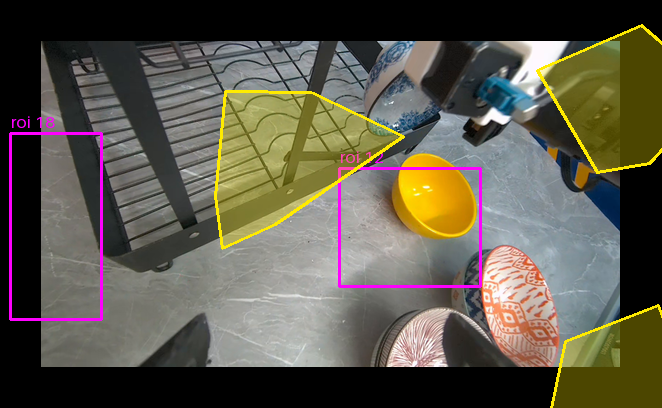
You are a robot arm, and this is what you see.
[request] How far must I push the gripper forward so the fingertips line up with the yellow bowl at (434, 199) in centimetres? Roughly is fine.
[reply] 25 centimeters
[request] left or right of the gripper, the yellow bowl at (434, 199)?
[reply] Right
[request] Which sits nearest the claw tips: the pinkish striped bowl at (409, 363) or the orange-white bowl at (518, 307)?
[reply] The pinkish striped bowl
